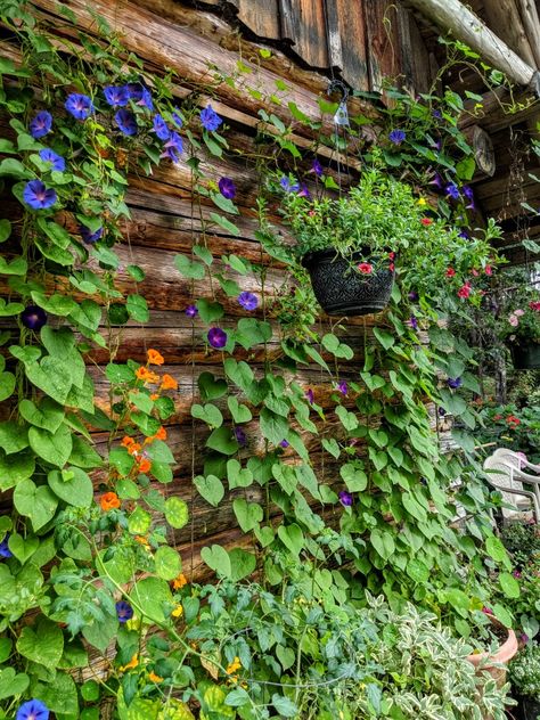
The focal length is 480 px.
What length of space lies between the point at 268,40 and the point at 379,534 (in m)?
1.77

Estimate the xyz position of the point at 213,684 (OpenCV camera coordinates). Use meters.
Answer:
(-0.14, 0.79, 1.17)

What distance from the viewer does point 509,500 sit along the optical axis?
2.99 m

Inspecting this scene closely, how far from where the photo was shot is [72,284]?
1055 mm

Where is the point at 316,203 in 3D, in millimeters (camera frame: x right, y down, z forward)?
(144, -488, 1508)

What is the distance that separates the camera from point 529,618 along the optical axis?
211 cm

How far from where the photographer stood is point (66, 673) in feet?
3.13

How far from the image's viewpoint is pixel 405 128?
2121mm

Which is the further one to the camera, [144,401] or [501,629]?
[501,629]

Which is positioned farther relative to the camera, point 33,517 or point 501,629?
point 501,629

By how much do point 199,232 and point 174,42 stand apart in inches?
22.1

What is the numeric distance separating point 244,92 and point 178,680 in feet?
5.42

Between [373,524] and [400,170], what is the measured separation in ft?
4.99

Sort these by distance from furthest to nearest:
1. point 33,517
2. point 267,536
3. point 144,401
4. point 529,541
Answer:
point 529,541
point 267,536
point 144,401
point 33,517

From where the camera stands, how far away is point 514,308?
3.83 metres

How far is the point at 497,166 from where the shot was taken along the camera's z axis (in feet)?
8.91

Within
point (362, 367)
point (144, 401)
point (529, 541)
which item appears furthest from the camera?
point (529, 541)

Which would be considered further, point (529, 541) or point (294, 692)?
point (529, 541)

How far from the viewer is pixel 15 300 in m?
1.12

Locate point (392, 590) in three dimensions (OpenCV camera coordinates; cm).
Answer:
(44, 84, 176)

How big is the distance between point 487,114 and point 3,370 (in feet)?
7.74

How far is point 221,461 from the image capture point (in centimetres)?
137

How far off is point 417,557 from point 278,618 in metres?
0.80
